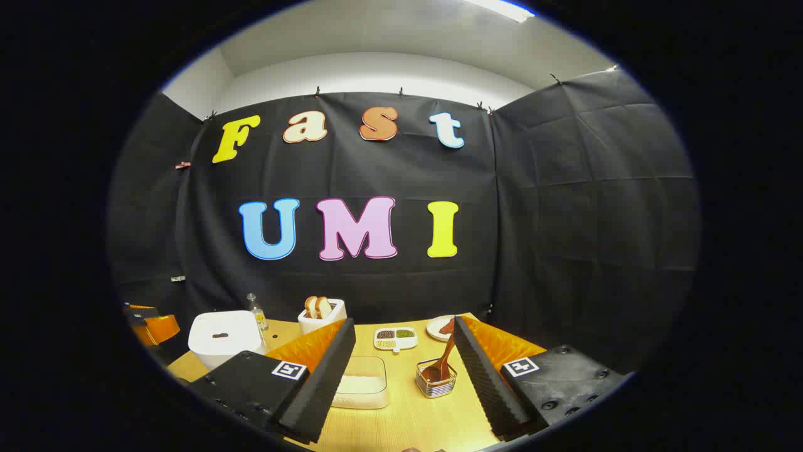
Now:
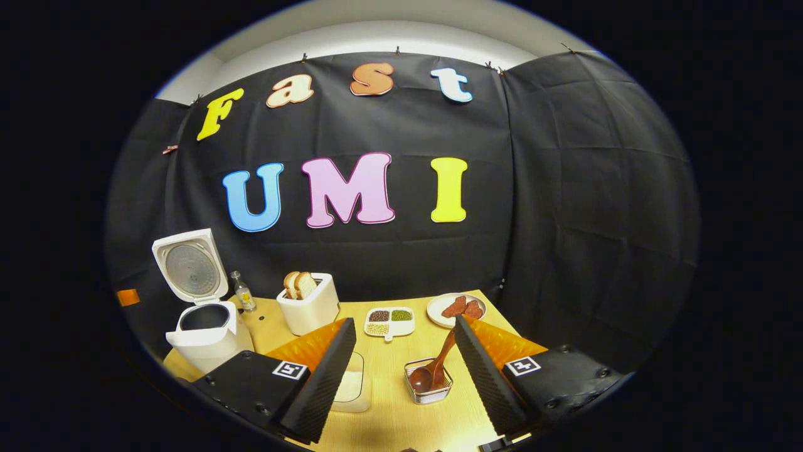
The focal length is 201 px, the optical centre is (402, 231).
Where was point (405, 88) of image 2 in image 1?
[407, 134]
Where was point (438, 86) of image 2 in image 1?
[435, 132]
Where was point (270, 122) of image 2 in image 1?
[287, 157]
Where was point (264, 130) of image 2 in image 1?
[281, 164]
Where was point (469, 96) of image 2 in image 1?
[461, 142]
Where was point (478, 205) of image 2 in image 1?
[468, 242]
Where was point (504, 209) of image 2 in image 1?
[489, 243]
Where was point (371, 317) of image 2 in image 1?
[379, 336]
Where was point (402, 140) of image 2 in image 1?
[404, 185]
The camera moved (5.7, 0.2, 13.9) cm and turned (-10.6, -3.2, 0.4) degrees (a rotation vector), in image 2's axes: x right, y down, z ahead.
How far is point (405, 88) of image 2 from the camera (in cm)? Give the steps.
Match in image 1: (407, 134)
Lens distortion: too large to triangulate
Depth by eye ≈ 70.3 cm
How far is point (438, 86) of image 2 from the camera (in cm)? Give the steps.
Match in image 1: (435, 132)
Lens distortion: too large to triangulate
Depth by eye ≈ 72.9 cm
